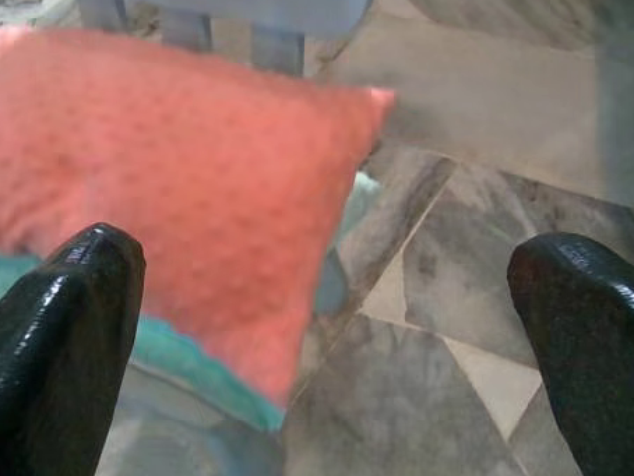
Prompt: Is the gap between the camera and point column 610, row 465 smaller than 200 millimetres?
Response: Yes.

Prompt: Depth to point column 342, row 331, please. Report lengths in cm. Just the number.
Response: 83.3

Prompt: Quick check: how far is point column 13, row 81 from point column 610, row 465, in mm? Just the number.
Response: 482

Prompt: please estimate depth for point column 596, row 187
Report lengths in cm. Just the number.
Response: 93.0

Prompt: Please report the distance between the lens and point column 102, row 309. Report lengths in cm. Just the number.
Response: 7.9

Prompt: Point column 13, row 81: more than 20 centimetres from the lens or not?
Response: Yes.

